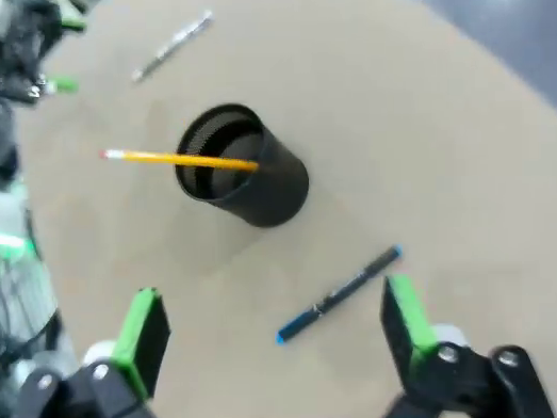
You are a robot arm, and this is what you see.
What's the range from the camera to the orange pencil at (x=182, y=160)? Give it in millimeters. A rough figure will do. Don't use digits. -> Three hundred millimetres
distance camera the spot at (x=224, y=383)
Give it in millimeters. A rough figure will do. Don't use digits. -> Three hundred forty-four millimetres
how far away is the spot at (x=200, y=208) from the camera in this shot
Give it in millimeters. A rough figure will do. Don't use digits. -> Three hundred ninety-nine millimetres
